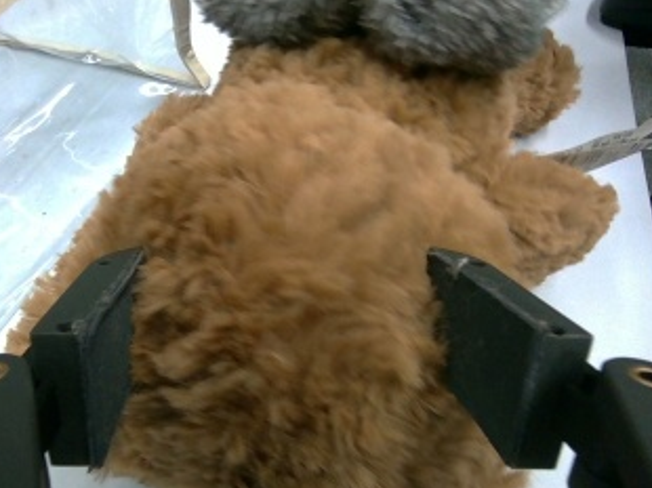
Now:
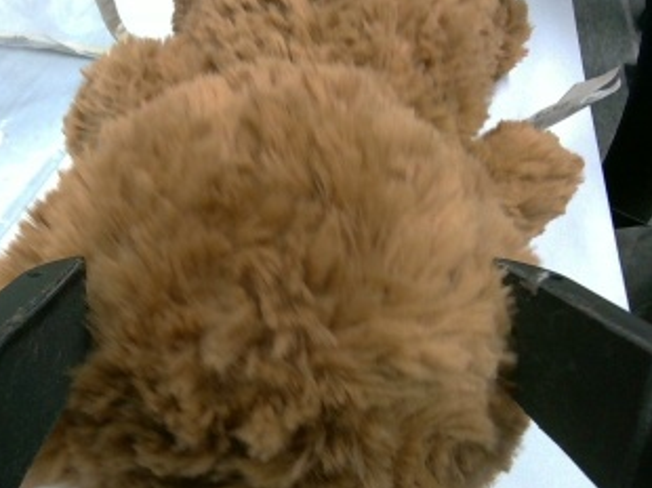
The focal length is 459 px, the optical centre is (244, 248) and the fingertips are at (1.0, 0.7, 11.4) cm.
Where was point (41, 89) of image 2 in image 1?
[107, 105]
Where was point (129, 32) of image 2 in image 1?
[197, 59]
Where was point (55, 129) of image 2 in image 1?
[120, 146]
